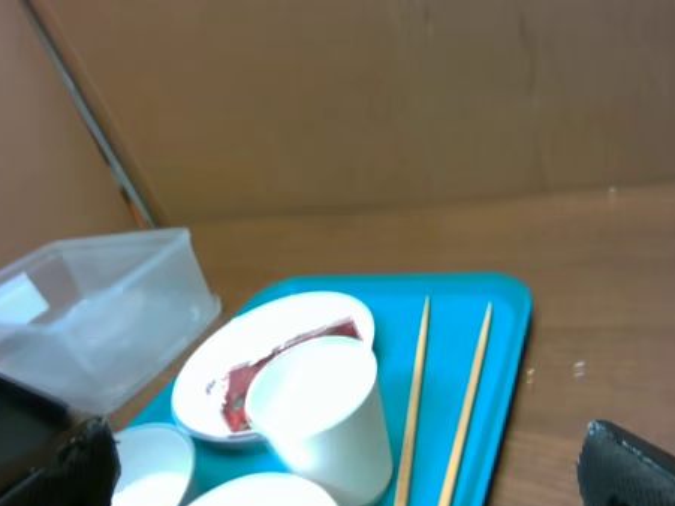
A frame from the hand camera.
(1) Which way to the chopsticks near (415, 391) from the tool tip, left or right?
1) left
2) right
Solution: 2
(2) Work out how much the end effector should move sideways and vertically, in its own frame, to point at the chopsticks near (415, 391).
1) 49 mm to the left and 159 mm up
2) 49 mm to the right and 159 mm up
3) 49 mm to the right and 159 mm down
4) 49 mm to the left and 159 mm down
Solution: 3
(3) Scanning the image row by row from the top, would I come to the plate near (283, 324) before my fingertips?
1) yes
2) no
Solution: 1
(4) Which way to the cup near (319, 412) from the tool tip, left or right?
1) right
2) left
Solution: 2
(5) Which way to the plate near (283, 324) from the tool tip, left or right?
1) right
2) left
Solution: 2
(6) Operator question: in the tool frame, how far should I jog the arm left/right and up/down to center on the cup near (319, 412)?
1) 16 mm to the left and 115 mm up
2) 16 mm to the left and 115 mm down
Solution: 2
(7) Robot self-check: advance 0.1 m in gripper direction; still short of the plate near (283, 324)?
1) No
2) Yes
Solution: 2
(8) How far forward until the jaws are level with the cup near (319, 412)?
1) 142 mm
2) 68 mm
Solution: 1
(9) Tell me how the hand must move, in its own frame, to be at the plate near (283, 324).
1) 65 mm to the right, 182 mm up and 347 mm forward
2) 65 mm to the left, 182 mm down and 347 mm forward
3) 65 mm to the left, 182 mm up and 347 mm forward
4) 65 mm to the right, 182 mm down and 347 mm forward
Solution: 2
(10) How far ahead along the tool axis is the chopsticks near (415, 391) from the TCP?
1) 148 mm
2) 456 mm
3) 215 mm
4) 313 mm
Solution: 3
